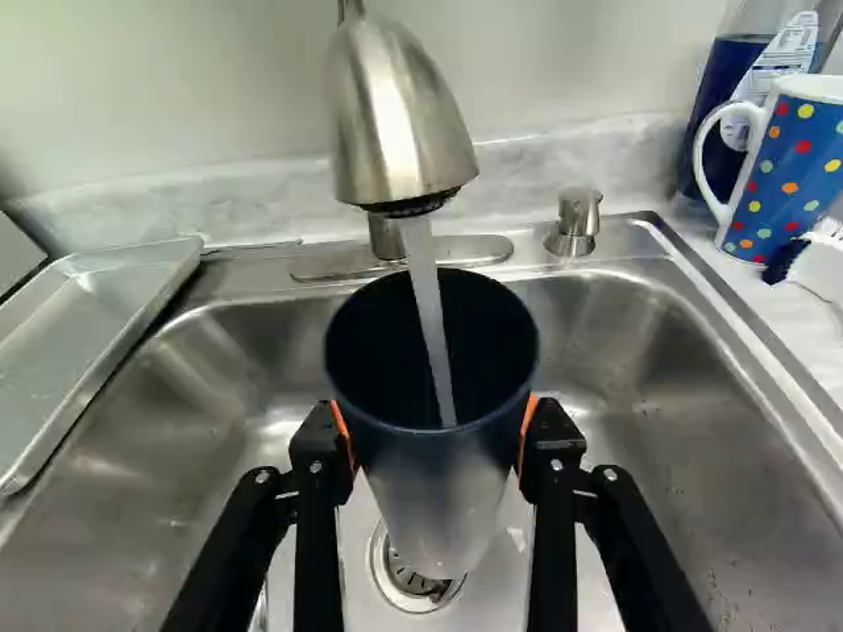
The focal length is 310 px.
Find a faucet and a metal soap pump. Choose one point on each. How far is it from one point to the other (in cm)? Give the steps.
Faucet: pixel (399, 125), depth ≈ 9.5 cm
Metal soap pump: pixel (576, 221), depth ≈ 33.5 cm
Offset in the image plane ≈ 17.1 cm
Depth offset = 33.5 − 9.5 = 24.0 cm
Straight-line distance = √(offset in the image plane² + depth offset²) = √(17.1² + 24.0²) = 29.5 cm
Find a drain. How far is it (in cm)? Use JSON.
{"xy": [410, 585], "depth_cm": 33.9}
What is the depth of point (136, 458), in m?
0.293
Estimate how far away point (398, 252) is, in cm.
34.2
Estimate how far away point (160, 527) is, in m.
0.309
